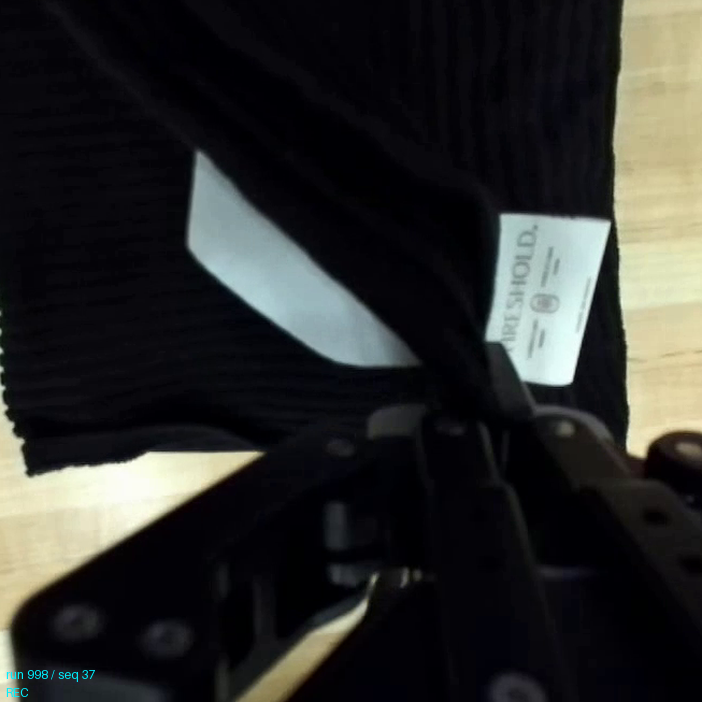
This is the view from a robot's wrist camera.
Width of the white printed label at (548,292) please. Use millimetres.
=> 21 millimetres
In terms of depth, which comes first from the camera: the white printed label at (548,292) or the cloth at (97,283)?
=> the white printed label
